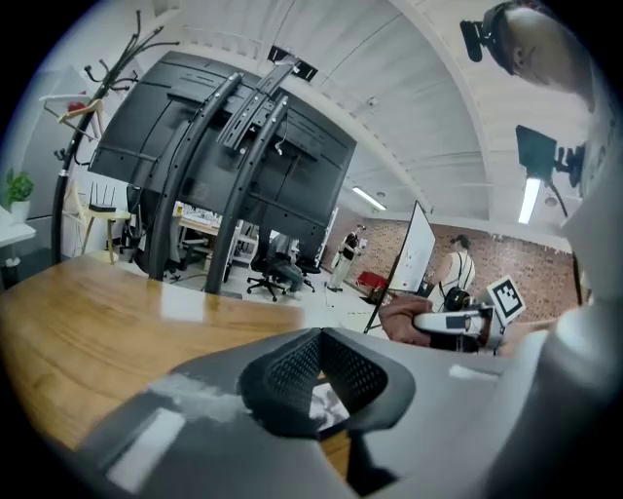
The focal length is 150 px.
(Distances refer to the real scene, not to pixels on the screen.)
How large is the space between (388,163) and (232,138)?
2.59 meters

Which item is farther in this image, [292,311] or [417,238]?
[417,238]

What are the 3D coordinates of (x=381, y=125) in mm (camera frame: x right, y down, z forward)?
(945, -1832, 1586)

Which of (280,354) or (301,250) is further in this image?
(301,250)

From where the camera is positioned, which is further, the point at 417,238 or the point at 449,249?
the point at 449,249

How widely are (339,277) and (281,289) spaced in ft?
5.20

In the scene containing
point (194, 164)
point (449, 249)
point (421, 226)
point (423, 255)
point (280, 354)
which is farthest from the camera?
point (449, 249)

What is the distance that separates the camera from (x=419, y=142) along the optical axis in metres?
1.55

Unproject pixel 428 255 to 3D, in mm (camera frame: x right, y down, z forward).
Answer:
(1643, 25, 1807)

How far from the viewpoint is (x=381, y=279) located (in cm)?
346.1

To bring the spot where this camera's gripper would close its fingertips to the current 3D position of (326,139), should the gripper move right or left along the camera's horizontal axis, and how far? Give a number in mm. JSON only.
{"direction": "right", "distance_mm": 53}

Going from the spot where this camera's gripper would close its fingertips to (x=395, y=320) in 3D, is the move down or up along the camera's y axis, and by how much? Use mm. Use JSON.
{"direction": "down", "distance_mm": 43}

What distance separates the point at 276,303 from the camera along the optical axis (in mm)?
1976

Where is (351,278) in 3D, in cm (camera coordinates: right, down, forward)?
(118.2, 76.7, 453.8)

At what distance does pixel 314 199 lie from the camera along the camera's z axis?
0.68 meters

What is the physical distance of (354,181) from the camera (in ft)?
11.83

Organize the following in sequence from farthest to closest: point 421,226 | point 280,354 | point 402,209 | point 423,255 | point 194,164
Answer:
1. point 402,209
2. point 423,255
3. point 421,226
4. point 194,164
5. point 280,354

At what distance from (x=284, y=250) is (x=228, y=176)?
1.53 metres

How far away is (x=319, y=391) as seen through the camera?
0.22 meters

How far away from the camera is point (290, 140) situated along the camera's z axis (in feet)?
1.56

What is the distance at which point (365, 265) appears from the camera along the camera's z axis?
4256 millimetres

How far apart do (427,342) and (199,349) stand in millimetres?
406

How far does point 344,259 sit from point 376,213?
2.09 meters

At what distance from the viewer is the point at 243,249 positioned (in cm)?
360.9

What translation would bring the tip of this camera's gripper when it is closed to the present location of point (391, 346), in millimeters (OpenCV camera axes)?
(37, 0, -39)

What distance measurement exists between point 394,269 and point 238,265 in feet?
9.18

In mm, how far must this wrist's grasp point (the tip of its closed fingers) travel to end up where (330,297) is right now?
3025
